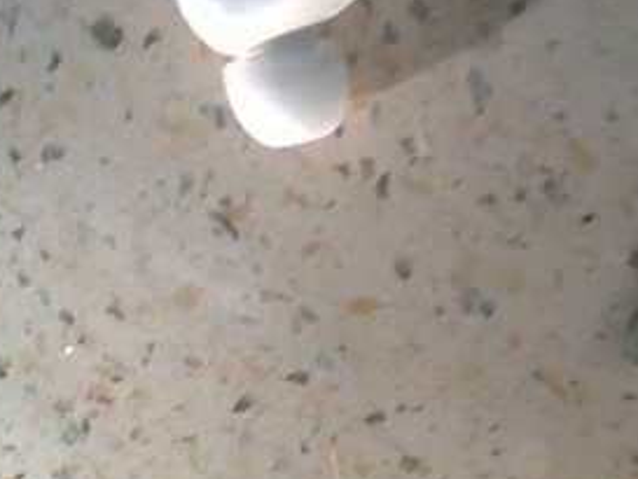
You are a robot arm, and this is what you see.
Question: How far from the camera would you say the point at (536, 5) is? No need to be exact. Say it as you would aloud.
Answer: Eighty-six millimetres

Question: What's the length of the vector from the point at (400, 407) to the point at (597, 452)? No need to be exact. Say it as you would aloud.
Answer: Twenty-two millimetres

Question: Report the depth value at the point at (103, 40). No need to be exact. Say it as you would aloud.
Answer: One hundred five millimetres

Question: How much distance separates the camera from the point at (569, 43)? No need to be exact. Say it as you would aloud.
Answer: Eighty-six millimetres

